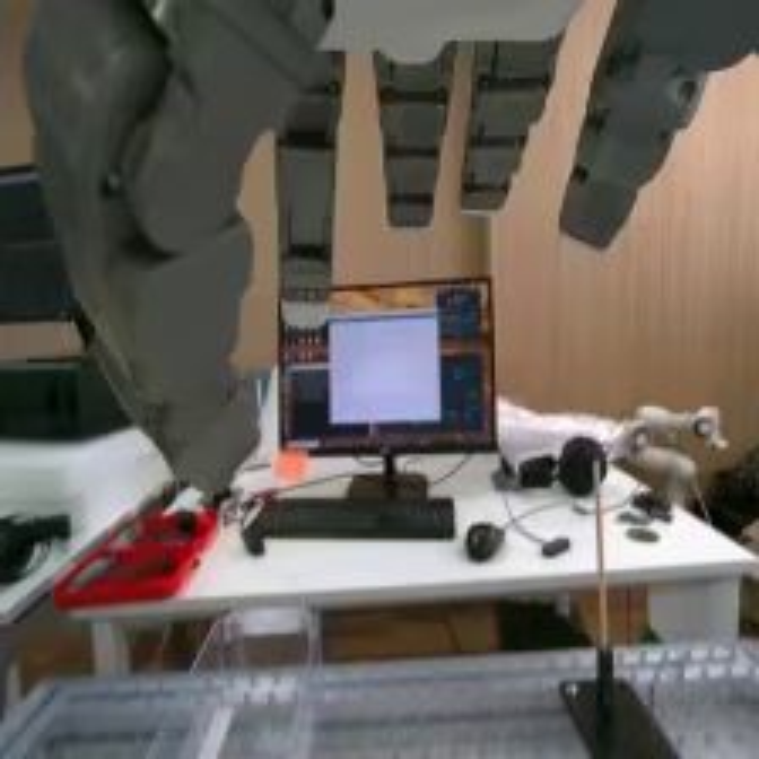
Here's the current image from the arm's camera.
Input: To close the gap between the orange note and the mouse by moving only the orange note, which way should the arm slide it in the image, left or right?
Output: Right
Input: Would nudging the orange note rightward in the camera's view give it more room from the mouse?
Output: No
